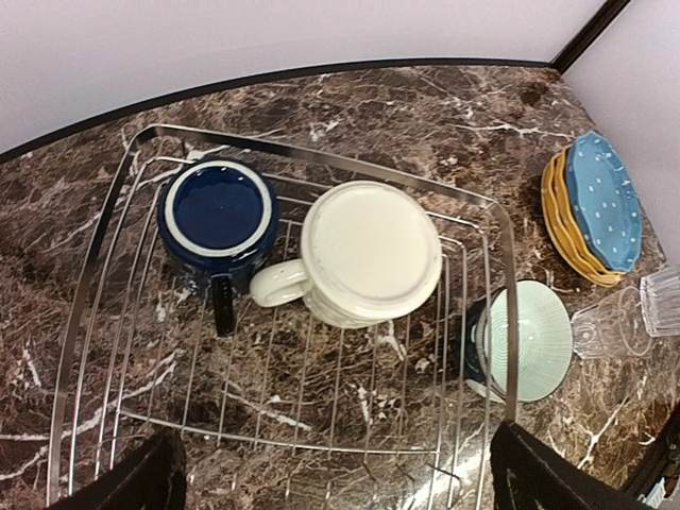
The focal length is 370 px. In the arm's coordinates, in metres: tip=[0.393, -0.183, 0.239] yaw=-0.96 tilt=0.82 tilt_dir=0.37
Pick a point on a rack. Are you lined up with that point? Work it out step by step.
Rack: at (295, 411)
Where the gripper would land if lowered straight down: (275, 411)
Error right in the picture ≈ 0.018 m
Error up in the picture ≈ 0.000 m
Picture right, in the arm's axes = (cos(yaw), sin(yaw)) = (cos(-0.96), sin(-0.96)) = (0.574, -0.819)
Picture up, in the arm's axes = (-sin(yaw), cos(yaw)) = (0.819, 0.574)
Move = error right · picture right + error up · picture up = 0.018 · (0.574, -0.819) + 0.000 · (0.819, 0.574) = (0.010, -0.015) m
New position = tip + move = (0.393, -0.183) + (0.010, -0.015) = (0.403, -0.198) m
Distance to move = √(0.010² + (-0.015)²) = 0.018 m
Lined up (within 0.02 m)? 0.018 < 0.02, so yes
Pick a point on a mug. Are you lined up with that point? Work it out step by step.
Mug: at (367, 268)
Where the gripper would land if lowered straight down: (275, 411)
Error right in the picture ≈ 0.049 m
Error up in the picture ≈ 0.096 m
Picture right, in the arm's axes = (cos(yaw), sin(yaw)) = (cos(-0.96), sin(-0.96)) = (0.574, -0.819)
Picture up, in the arm's axes = (-sin(yaw), cos(yaw)) = (0.819, 0.574)
Move = error right · picture right + error up · picture up = 0.049 · (0.574, -0.819) + 0.096 · (0.819, 0.574) = (0.107, 0.015) m
New position = tip + move = (0.393, -0.183) + (0.107, 0.015) = (0.500, -0.168) m
Distance to move = √(0.107² + 0.015²) = 0.108 m
Lined up (within 0.02 m)? 0.108 ≥ 0.02, so no
